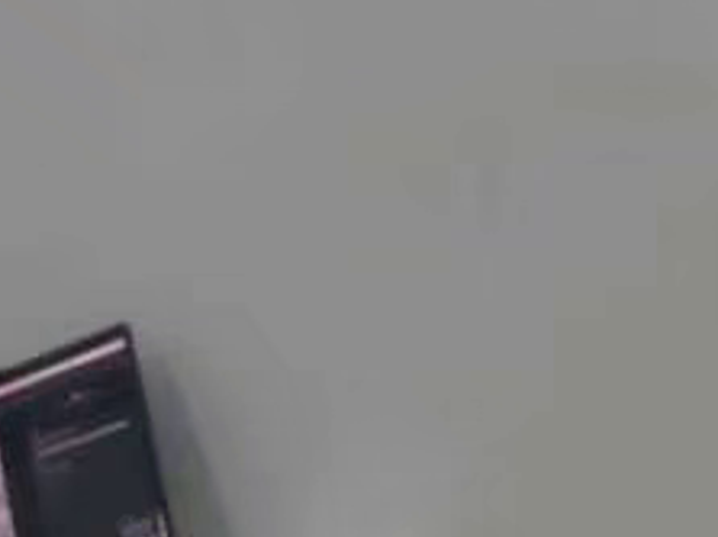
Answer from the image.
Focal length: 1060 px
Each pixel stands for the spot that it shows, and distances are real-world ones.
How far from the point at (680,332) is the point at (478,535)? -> Around 216 millimeters, point to point.
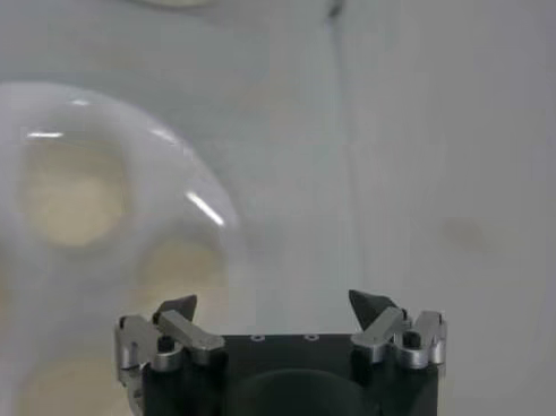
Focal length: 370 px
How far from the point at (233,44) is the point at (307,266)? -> Around 298 millimeters, point to point.
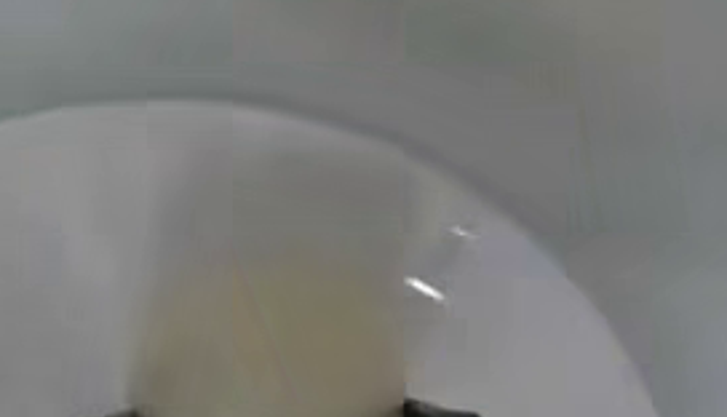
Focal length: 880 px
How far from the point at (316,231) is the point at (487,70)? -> Around 77 millimeters, point to point.
